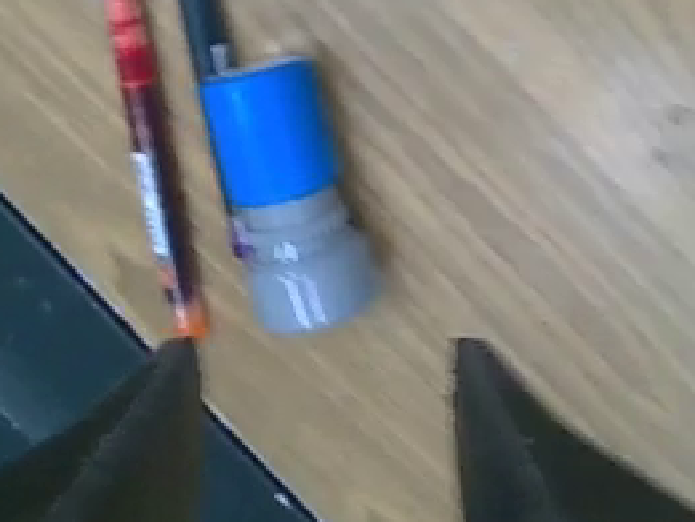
> From this vantage point, how far off is the point at (469, 75)?
[a] 8.9 centimetres
[b] 14.8 centimetres
[c] 24.7 centimetres
[d] 5.3 centimetres
c
> Range to the point at (73, 456)?
[a] 5.2 centimetres
[b] 10.2 centimetres
b
> Do you think the point at (262, 35) or the point at (161, 328) is closer to the camera?
[a] the point at (262, 35)
[b] the point at (161, 328)
a
